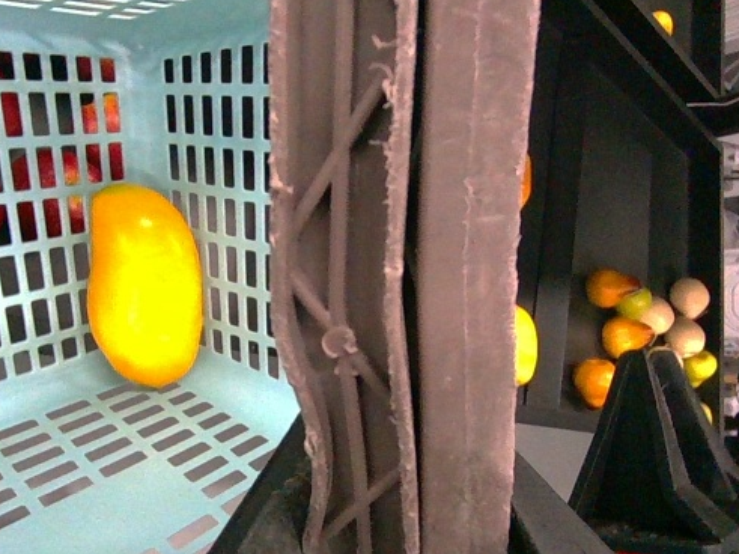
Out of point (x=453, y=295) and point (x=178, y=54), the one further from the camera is point (x=178, y=54).
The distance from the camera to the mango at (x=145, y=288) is 0.316 meters.
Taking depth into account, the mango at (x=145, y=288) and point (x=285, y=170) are 0.267 meters apart.
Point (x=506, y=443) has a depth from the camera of 0.072 meters.
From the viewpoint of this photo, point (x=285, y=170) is 0.073 meters away.
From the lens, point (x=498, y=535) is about 0.072 meters away.
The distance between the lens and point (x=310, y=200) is 0.074 meters.
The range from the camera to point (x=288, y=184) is 0.074 meters.
